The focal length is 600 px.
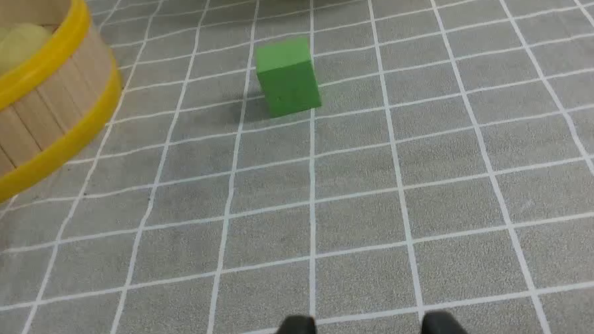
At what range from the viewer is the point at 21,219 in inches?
15.09

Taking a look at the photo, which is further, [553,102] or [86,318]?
[553,102]

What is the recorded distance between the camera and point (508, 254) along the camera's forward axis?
0.272m

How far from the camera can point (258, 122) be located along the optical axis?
15.95 inches

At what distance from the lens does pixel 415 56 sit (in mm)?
422

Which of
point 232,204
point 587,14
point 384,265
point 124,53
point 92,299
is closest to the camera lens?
point 384,265

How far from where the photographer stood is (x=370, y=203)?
321 mm

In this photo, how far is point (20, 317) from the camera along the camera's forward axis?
31.8 centimetres

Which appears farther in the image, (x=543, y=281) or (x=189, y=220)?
(x=189, y=220)

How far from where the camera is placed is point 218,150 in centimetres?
39.1

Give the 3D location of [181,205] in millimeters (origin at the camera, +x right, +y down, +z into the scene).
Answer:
(-67, 23, 357)

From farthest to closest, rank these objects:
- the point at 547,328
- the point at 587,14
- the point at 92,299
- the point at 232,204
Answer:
the point at 587,14, the point at 232,204, the point at 92,299, the point at 547,328

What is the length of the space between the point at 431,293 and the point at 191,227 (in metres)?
0.142

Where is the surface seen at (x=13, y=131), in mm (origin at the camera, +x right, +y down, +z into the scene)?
(-173, -21, 387)

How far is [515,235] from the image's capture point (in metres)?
0.280

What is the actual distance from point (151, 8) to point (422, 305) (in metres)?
0.438

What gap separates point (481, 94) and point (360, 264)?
5.90 inches

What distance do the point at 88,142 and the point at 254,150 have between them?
127 mm

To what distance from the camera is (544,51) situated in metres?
0.391

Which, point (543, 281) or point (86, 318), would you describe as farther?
point (86, 318)

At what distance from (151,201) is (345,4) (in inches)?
9.67

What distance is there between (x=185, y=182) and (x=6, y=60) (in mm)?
169

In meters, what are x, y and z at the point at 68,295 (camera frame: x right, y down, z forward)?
(-0.119, 0.068, 0.322)
